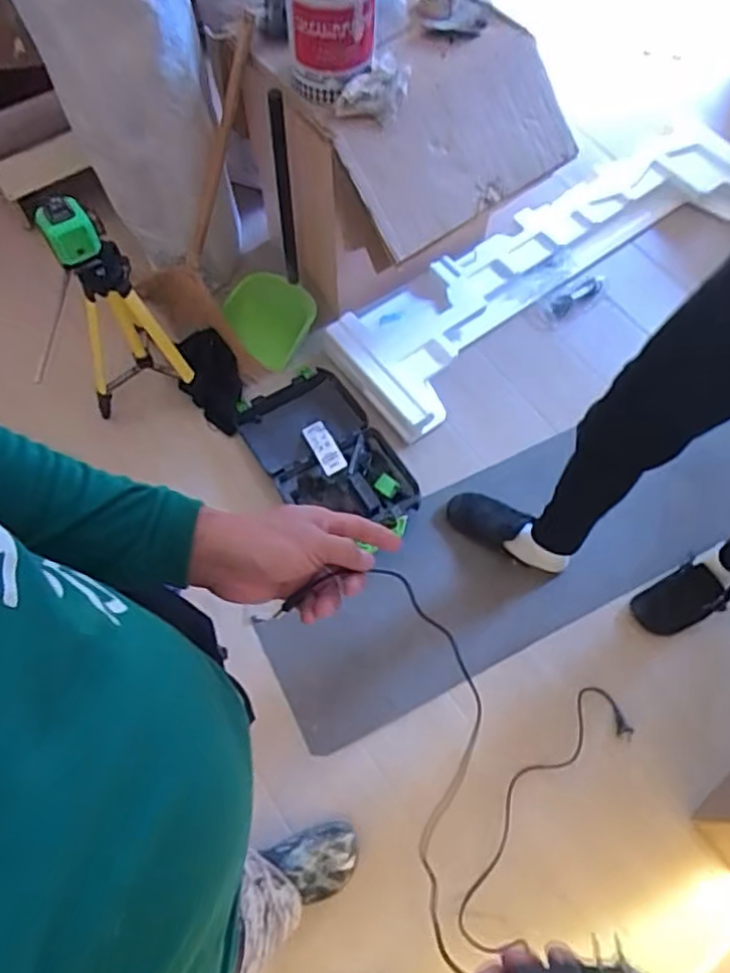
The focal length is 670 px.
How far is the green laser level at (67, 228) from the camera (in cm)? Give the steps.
Endpoints: (49, 197), (88, 261)
Physical span ≈ 13.4 cm
Apparent span = √((88 - 49)² + (261 - 197)²) = 75 px
Distance = focal length · physical span / apparent span = 670 · 13.4 / 75 = 119.7 cm
